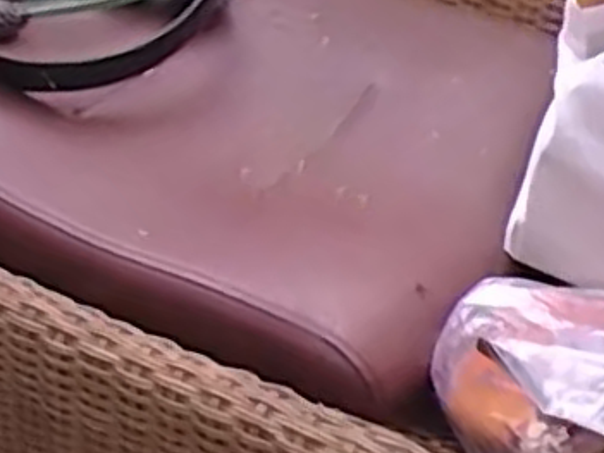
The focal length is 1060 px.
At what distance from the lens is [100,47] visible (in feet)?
3.012

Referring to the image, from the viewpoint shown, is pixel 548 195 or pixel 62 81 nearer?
pixel 548 195

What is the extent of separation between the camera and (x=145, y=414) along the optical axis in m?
0.682

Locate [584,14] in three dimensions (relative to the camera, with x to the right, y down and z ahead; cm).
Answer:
(21.1, -15.8, 77.7)

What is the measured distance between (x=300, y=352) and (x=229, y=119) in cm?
28.7

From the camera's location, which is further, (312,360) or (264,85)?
(264,85)

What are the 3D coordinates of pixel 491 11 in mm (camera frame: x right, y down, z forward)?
(183, -208, 1013)

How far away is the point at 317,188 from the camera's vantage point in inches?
32.01

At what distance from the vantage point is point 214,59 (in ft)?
3.125

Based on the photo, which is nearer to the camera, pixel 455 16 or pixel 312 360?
pixel 312 360

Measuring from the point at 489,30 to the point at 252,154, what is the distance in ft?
0.922

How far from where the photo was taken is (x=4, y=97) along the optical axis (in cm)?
87.0

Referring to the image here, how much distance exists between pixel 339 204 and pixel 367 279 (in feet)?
0.216

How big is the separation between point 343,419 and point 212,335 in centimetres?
11.1

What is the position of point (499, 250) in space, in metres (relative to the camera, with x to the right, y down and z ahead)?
(0.151, 0.018, 0.804)

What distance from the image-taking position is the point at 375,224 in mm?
792

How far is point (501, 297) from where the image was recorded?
69.7cm

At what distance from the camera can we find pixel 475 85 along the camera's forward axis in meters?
0.938

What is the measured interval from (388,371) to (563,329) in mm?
124

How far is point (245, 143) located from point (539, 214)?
0.837ft

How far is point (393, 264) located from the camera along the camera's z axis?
764 millimetres

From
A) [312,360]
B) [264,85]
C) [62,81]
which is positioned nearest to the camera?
[312,360]

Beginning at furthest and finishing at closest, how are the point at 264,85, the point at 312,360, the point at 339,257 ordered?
the point at 264,85 > the point at 339,257 > the point at 312,360
